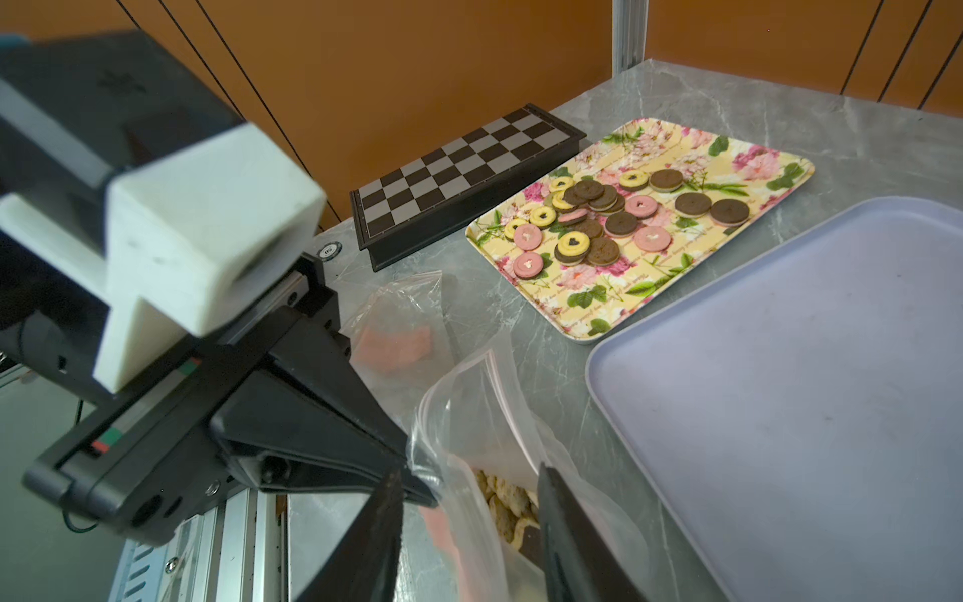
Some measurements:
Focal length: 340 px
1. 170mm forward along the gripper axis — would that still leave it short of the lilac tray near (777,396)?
no
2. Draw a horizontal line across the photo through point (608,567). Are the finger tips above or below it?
above
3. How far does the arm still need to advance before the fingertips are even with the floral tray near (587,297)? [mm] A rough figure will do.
216
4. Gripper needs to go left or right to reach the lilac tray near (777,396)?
right
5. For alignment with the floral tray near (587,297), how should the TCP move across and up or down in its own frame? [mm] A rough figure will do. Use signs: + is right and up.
(+105, -54)
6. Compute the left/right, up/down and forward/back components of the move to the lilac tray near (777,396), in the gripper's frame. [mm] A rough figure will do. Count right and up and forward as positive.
(+200, -66, +109)
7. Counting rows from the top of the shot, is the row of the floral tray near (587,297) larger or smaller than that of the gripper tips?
smaller
